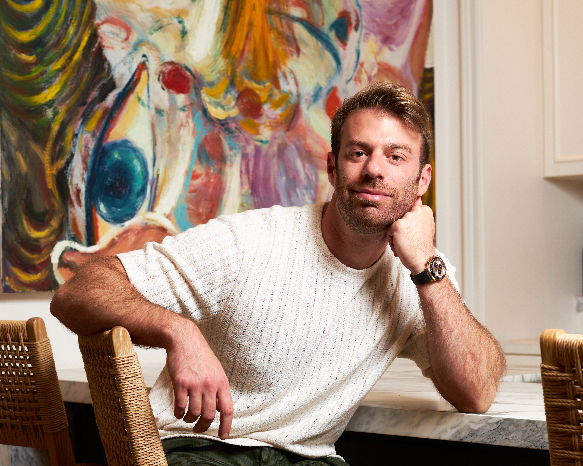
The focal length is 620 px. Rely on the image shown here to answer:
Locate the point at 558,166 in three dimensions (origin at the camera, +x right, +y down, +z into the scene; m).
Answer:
(1.37, -0.34, 3.18)

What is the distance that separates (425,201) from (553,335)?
2.27 m

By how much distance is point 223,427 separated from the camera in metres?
0.97

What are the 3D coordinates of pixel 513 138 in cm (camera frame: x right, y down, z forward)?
(113, -48, 315)

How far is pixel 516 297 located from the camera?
3.18 meters

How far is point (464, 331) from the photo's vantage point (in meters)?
1.24

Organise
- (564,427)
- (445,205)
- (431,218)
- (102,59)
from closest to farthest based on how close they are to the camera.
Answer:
(564,427) → (431,218) → (102,59) → (445,205)

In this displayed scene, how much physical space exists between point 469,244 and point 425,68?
35.0 inches

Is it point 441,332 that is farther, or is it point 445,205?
point 445,205

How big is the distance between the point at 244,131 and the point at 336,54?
661mm

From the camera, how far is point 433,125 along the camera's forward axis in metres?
3.04

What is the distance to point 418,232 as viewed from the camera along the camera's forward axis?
130 cm

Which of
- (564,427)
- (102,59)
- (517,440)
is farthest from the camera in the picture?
(102,59)

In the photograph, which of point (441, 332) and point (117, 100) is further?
point (117, 100)

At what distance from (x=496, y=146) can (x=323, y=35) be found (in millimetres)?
1074

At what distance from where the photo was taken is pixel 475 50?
9.89ft

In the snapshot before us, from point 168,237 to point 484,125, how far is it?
223cm

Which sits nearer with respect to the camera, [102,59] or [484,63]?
[102,59]

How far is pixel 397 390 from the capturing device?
4.97 ft

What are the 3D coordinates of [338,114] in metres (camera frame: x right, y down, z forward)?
(0.11, -0.27, 1.41)

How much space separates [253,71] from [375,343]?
1.39m

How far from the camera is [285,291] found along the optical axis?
1.25 meters

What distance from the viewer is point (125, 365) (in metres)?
0.90
